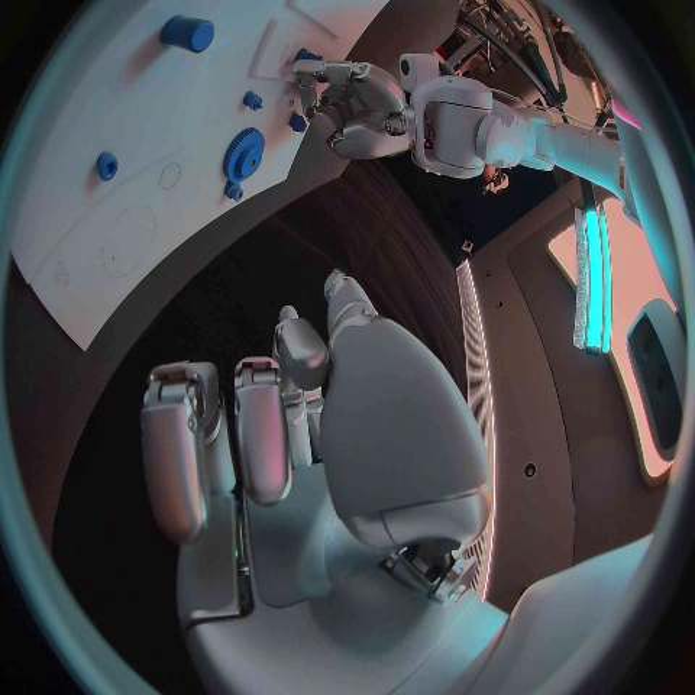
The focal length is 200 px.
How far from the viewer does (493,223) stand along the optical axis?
7.022 ft

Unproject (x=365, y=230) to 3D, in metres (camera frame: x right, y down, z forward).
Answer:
(0.166, -0.637, 1.244)

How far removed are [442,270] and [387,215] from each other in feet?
3.267

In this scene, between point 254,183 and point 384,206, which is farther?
point 384,206

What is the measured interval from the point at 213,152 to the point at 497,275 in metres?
2.614

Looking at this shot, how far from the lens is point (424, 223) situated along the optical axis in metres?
2.524

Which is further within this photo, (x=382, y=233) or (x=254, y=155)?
(x=382, y=233)

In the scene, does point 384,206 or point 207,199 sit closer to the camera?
point 207,199

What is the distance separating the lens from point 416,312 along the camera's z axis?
1.293 metres

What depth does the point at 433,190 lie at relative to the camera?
2.304 metres

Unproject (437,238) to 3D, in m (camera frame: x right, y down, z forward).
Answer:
(1.475, -1.334, 2.602)

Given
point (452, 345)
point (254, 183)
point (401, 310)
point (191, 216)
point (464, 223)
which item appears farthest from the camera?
point (464, 223)

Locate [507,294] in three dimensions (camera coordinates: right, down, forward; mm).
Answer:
(1686, -428, 1538)

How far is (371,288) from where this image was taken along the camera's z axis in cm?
104.4

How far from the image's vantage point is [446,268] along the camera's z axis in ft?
7.720

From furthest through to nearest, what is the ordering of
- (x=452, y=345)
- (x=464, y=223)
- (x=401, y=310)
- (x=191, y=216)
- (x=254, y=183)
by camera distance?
(x=464, y=223) > (x=452, y=345) > (x=401, y=310) > (x=254, y=183) > (x=191, y=216)

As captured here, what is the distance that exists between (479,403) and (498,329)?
0.641m

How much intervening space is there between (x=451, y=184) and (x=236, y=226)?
3060mm

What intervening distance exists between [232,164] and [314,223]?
83.1 cm

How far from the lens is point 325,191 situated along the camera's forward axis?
1.097 meters

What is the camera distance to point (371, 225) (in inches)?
52.67

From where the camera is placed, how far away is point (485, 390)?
126.2 centimetres

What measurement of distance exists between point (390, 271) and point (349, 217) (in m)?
0.391
